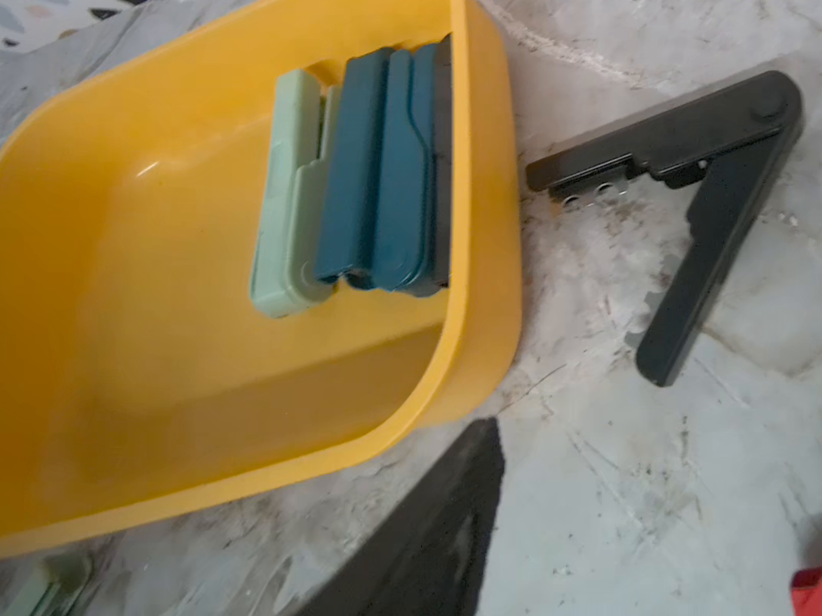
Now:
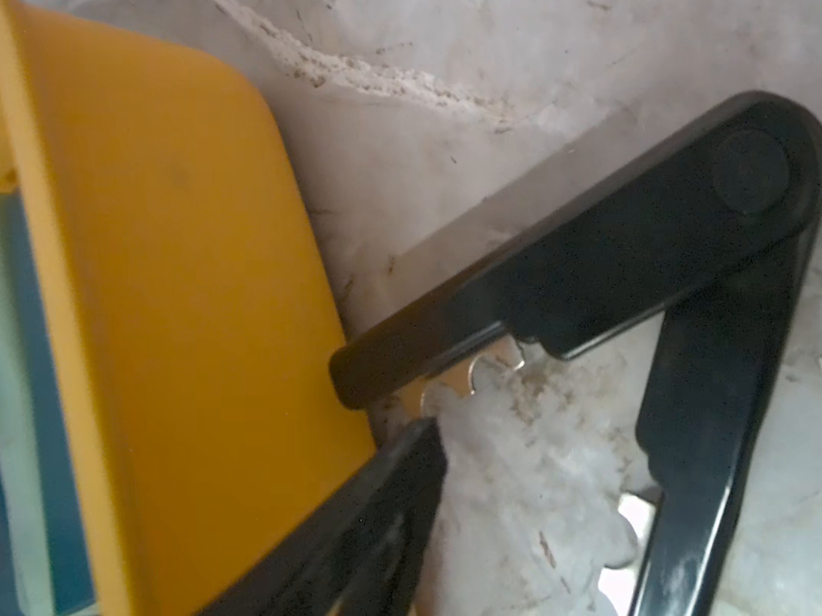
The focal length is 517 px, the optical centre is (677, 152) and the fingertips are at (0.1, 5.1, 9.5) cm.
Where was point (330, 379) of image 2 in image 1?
[524, 176]
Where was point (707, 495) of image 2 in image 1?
[714, 250]
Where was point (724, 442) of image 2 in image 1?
[727, 227]
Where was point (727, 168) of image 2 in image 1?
[757, 96]
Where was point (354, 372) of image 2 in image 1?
[538, 174]
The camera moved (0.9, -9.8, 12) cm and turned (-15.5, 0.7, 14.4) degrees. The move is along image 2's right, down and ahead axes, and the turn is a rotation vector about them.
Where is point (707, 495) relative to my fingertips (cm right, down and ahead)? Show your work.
Same point in image 1: (714, 250)
Lens distortion: small
Corrected for the turn = (714, 250) rotated by (15.5, -0.7, -14.4) degrees = (713, 99)
Parallax in y = 99 − 495 = -396 px
Pixels from centre = 99 − 152 = -53 px
Depth = (focal length × move down − pixels from centre × move ahead) / parallax = (517 × (-9.8) − (-53) × 12) / (-396) = (-5066.6 − (-636)) / (-396) = -4430.6 / (-396) = 11.2 cm
Right of the camera ≈ 0.7 cm
Down from the camera ≈ 6.9 cm
Offset = (right, down, depth) − fingertips = (0.7, 6.9, 11.2) − (0.1, 5.1, 9.5) = (0.6, 1.8, 1.7) cm
Between the fingers? no
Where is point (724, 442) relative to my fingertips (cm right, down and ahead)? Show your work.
Same point in image 1: (727, 227)
Lens distortion: small
Corrected for the turn = (727, 227) rotated by (15.5, -0.7, -14.4) degrees = (720, 74)
Parallax in y = 74 − 442 = -368 px
Pixels from centre = 74 − 152 = -78 px
Depth = (focal length × move down − pixels from centre × move ahead) / parallax = (517 × (-9.8) − (-78) × 12) / (-368) = (-5066.6 − (-936)) / (-368) = -4130.6 / (-368) = 11.2 cm
Right of the camera ≈ 1.0 cm
Down from the camera ≈ 5.9 cm
Offset = (right, down, depth) − fingertips = (1.0, 5.9, 11.2) − (0.1, 5.1, 9.5) = (0.9, 0.8, 1.7) cm
Between the fingers? maybe
